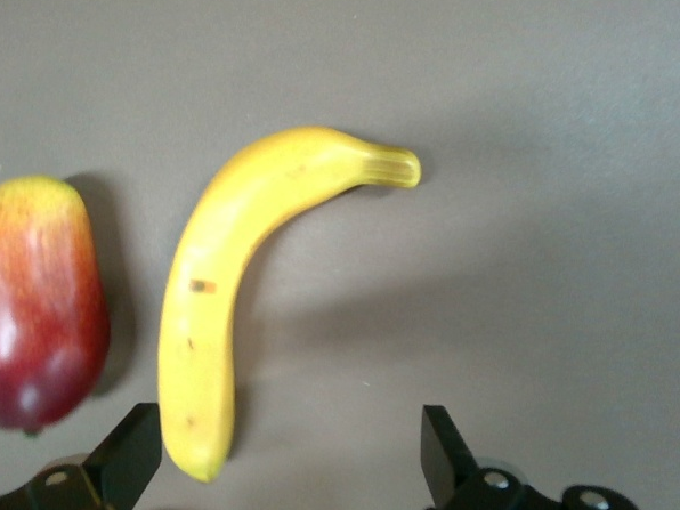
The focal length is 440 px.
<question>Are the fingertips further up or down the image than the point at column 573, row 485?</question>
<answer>Up.</answer>
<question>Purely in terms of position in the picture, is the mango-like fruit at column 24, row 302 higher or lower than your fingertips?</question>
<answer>Higher.</answer>
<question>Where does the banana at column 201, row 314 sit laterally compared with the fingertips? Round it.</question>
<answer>4 cm left.</answer>
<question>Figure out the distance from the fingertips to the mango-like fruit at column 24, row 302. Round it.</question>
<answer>13 cm.</answer>
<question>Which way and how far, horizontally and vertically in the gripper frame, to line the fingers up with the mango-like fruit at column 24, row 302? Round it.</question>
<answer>12 cm left, 4 cm up.</answer>
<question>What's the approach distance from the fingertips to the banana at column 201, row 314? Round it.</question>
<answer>3 cm.</answer>
